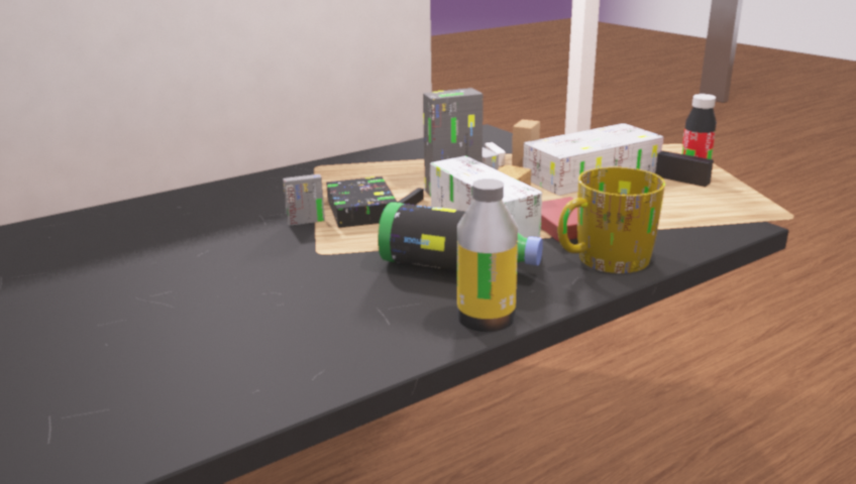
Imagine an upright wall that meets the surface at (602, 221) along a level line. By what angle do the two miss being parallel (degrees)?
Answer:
3
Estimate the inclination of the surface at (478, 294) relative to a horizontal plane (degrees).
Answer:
90
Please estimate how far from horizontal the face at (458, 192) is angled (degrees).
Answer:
90
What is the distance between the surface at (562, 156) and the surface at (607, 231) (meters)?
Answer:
0.248
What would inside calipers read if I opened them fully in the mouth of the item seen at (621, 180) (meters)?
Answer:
0.091
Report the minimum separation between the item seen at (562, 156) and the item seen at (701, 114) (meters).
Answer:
0.029
